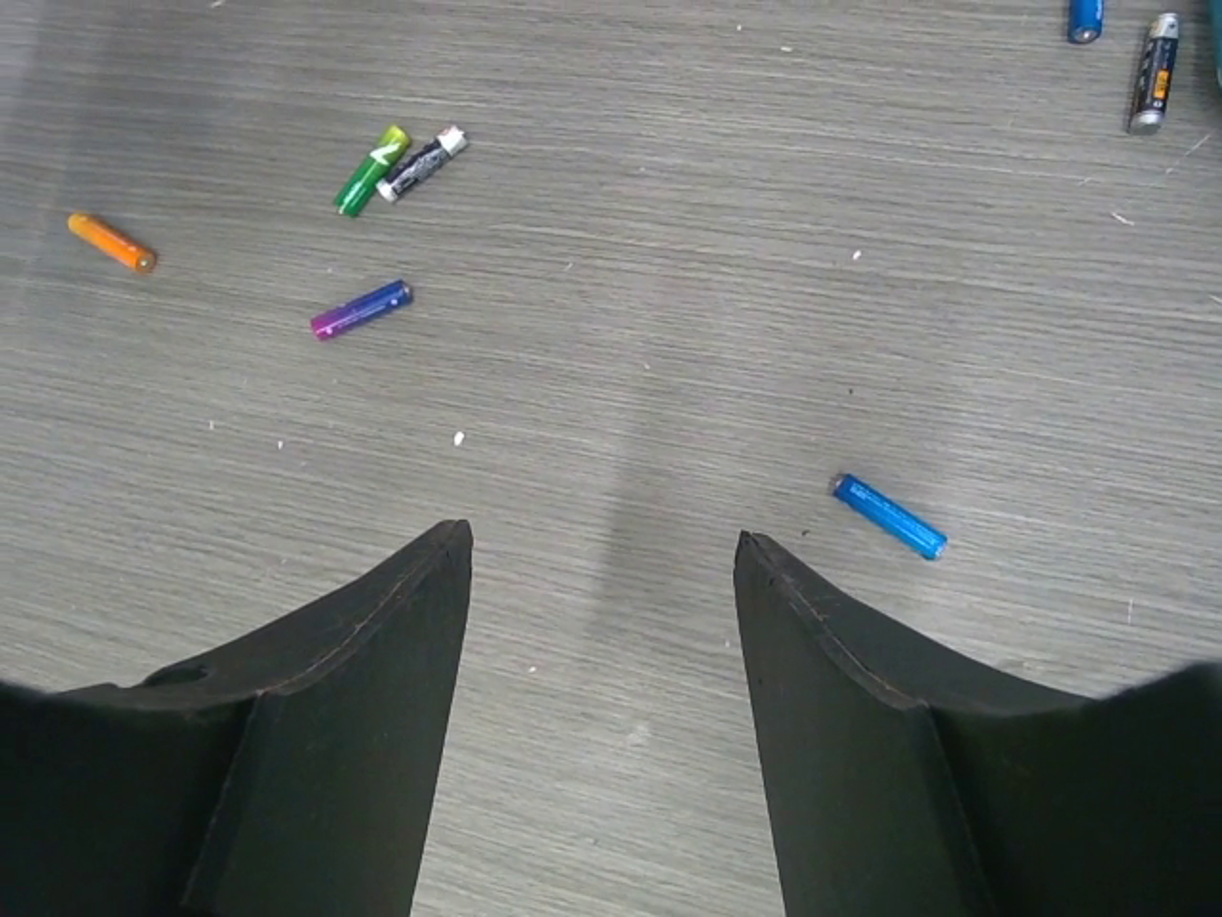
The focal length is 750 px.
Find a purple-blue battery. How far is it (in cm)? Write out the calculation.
Position in the image: (384, 300)
Edge pixels: (313, 332), (409, 289)
Size in pixels = sqrt((409 - 313)**2 + (332 - 289)**2) = 105 px
Real size ~ 4.5 cm
Distance = focal length * real size / size in pixels = 750 * 4.5 / 105 = 32.1 cm
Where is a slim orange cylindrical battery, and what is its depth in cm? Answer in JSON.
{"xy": [83, 224], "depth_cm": 33.4}
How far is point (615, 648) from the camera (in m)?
0.287
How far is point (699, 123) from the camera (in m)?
0.301
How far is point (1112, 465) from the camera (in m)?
0.265
